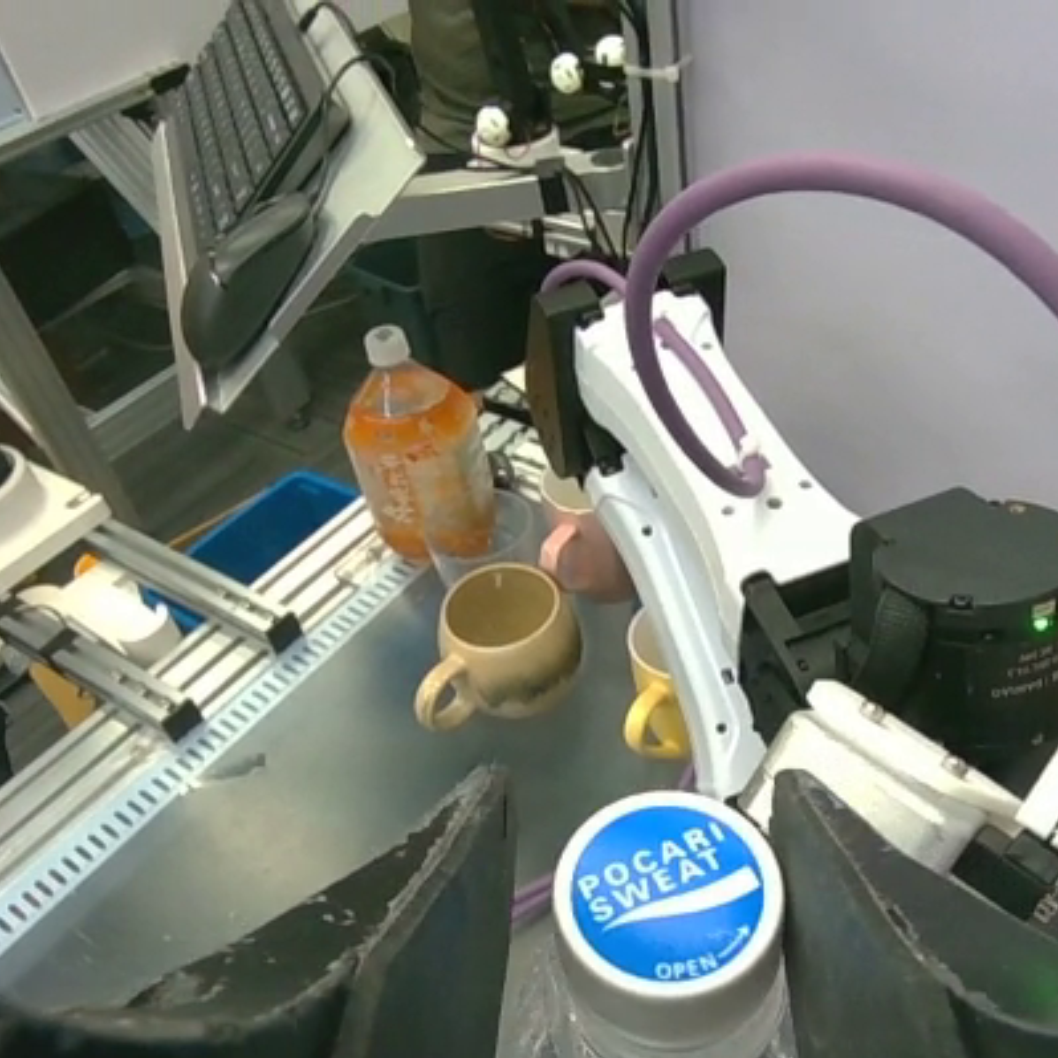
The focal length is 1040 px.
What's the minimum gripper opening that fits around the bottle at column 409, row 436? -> 10.3 cm
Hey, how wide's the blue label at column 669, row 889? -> 2.4 cm
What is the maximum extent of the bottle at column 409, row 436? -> 16.2 cm
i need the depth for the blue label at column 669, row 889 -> 12.8 cm
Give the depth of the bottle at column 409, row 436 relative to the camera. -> 79.9 cm
